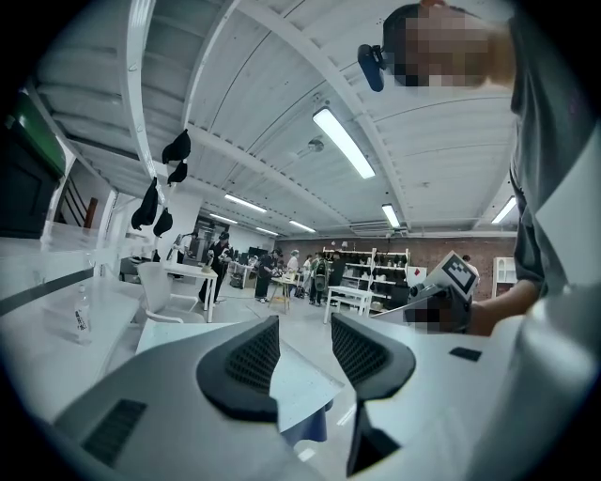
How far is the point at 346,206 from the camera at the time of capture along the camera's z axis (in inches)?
146.01

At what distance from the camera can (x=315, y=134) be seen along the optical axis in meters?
1.726

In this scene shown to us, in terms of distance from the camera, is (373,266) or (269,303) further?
(373,266)

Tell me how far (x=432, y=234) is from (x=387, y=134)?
3506mm

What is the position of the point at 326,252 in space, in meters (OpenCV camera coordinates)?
(0.812, 0.344, 5.069)

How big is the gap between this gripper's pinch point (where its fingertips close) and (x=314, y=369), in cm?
64.7

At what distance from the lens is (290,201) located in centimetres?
401.7

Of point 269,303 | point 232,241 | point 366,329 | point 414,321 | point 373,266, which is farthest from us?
point 232,241

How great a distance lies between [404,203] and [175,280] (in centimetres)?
606.4

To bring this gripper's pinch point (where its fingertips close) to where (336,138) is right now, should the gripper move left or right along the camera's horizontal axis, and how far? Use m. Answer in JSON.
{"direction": "right", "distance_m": 0.357}

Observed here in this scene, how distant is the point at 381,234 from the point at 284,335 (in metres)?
4.127

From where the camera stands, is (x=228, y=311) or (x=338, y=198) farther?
(x=338, y=198)

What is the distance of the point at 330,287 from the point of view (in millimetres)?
2838

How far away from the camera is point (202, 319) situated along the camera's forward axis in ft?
3.545

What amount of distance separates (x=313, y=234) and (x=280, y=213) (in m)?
1.490

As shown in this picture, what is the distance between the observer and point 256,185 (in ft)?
11.067

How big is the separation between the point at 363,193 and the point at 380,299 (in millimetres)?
3040

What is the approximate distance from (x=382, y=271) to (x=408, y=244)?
124.3 cm

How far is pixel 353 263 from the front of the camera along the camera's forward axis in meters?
4.553

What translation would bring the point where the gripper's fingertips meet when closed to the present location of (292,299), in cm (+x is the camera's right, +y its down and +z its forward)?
(-38.4, 180.3, 432.9)

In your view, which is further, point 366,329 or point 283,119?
point 283,119

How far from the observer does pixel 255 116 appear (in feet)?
4.892

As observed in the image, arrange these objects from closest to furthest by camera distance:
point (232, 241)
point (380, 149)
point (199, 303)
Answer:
point (380, 149) → point (199, 303) → point (232, 241)

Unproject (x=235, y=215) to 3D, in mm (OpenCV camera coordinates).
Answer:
(-2630, -1043, 5040)

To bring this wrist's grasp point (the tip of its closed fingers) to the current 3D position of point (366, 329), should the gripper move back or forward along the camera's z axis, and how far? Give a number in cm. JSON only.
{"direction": "back", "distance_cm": 4.4}

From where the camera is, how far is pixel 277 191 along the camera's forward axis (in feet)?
11.545

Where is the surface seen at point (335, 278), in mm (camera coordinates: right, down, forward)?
(1016, 1147, 4382)
